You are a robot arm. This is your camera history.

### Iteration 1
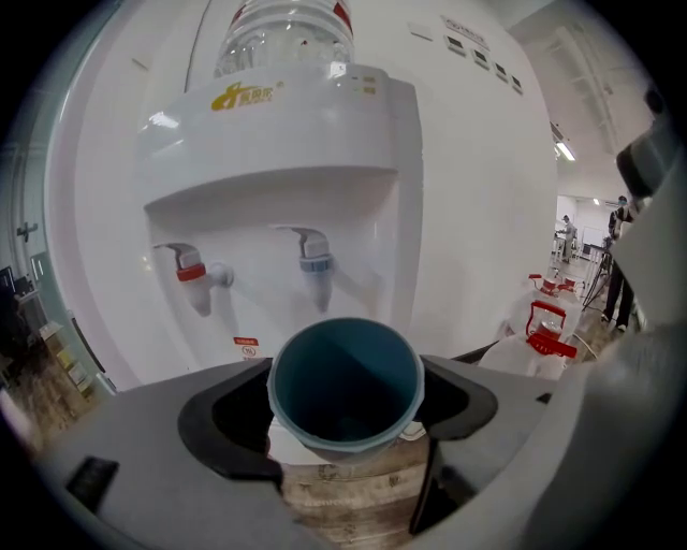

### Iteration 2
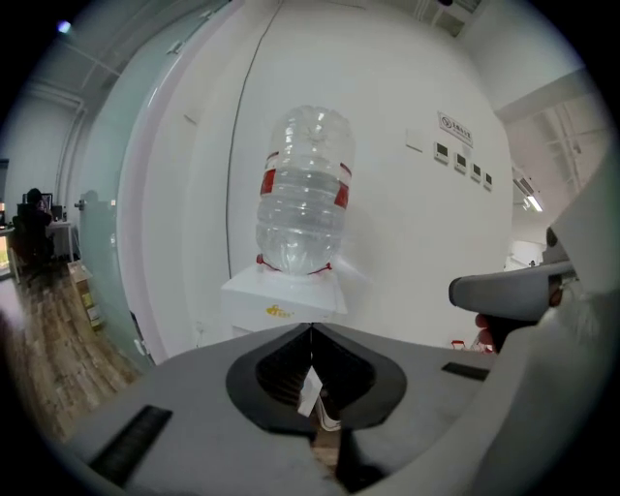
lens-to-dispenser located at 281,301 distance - 12 inches
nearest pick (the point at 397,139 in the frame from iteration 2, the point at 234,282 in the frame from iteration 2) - The point at 234,282 in the frame from iteration 2
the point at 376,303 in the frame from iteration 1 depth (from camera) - 7 inches
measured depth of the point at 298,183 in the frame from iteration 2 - 12 inches
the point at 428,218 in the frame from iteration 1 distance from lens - 16 inches
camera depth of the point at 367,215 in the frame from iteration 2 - 22 inches
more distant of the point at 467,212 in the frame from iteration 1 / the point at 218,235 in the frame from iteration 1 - The point at 467,212 in the frame from iteration 1
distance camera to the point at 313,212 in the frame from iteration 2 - 13 inches
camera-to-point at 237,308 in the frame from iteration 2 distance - 12 inches
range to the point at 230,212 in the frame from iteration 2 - 21 inches
